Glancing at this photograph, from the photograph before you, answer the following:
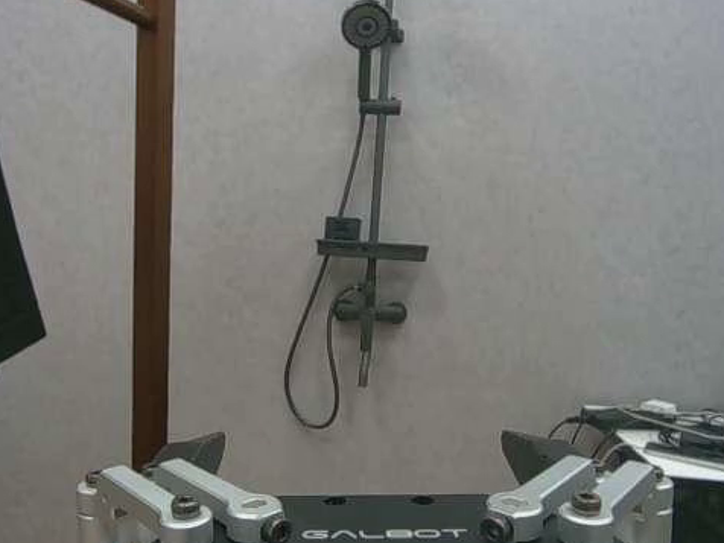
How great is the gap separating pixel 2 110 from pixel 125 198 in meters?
0.455

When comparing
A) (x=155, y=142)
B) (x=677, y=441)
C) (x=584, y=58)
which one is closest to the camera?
(x=155, y=142)

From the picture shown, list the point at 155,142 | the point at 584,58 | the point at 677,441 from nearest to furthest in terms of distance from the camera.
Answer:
the point at 155,142 → the point at 677,441 → the point at 584,58

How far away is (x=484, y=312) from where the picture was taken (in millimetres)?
1620

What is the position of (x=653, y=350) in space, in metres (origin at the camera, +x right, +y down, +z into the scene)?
(0.765, 0.210, 1.594)

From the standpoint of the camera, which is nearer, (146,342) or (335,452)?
(146,342)

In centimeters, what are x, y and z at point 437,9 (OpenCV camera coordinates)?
(19.4, -68.0, 160.6)

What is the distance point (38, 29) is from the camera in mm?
1680

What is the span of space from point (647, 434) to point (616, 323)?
1.177 ft

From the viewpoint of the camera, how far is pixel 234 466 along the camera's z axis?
1.672 metres

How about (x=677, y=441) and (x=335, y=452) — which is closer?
(x=677, y=441)

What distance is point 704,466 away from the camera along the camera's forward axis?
1133 millimetres

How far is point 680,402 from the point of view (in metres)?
1.591

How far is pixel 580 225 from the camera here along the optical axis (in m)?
1.598

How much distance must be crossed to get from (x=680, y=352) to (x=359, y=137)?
3.327ft

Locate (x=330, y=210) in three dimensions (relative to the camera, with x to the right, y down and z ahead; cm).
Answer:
(-8.6, -16.3, 163.8)

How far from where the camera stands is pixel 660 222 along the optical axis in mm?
1584

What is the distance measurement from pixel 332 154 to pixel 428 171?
261mm

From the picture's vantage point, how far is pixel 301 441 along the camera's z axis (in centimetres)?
165.9

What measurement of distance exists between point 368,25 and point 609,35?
24.97 inches

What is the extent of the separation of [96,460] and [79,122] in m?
0.982

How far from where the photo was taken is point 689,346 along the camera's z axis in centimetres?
158.8
